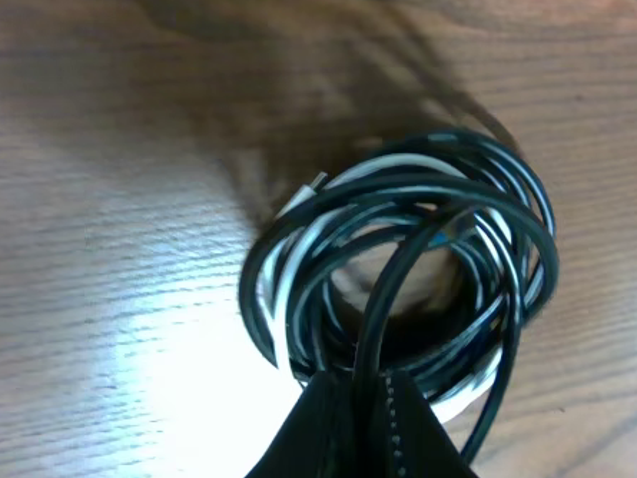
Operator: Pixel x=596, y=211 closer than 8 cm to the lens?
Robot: No.
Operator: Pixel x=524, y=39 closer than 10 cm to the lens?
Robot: No.
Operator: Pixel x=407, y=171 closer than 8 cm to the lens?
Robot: No.
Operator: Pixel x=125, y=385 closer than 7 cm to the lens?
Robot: No.
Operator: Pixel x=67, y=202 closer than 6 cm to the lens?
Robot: No.
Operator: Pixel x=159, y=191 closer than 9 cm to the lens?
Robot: No.
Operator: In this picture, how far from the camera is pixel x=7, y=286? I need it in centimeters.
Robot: 14.5
